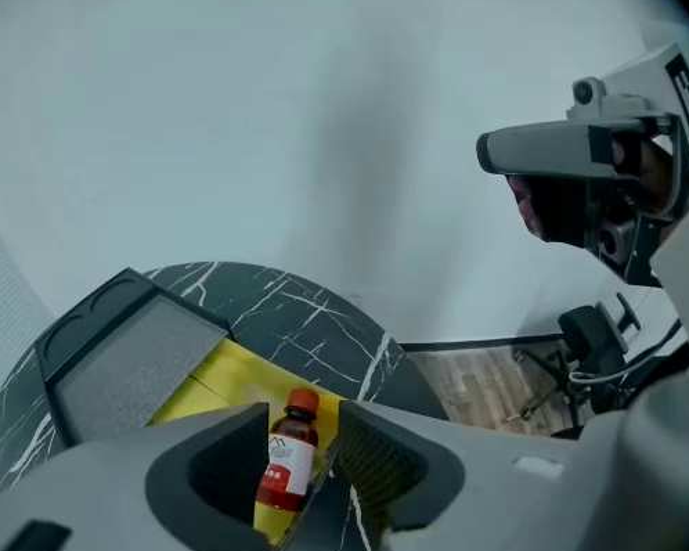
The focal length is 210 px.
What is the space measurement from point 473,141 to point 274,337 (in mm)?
747

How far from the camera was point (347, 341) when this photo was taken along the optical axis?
282 mm

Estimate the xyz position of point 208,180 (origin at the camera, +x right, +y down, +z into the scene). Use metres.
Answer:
(-0.382, -0.287, 0.503)

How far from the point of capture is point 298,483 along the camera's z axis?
0.378 feet

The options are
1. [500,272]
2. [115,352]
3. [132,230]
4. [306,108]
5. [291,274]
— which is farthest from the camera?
[500,272]

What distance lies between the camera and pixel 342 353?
0.264 metres

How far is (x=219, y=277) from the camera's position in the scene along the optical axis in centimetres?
36.2

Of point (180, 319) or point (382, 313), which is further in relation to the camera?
point (382, 313)

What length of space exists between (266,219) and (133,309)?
1.548ft

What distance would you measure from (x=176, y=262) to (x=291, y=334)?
0.653 m

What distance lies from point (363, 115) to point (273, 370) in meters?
0.605

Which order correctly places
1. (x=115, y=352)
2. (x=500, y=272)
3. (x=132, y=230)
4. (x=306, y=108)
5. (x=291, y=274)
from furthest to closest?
(x=500, y=272) > (x=132, y=230) > (x=306, y=108) > (x=291, y=274) > (x=115, y=352)

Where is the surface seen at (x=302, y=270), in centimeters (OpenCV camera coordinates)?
(-14.8, -1.8, 72.7)

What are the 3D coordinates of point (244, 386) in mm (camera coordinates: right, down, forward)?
(-112, 128, 199)

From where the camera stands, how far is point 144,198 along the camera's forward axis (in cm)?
47.4

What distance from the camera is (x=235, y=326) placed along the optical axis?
10.88 inches

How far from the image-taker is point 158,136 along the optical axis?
0.393 metres

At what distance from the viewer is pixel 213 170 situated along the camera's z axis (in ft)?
1.615

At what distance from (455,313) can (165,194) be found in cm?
126.4

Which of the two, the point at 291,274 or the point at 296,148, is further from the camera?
the point at 296,148

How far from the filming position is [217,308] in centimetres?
29.9

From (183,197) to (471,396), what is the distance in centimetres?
152.2

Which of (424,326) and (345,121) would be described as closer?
(345,121)
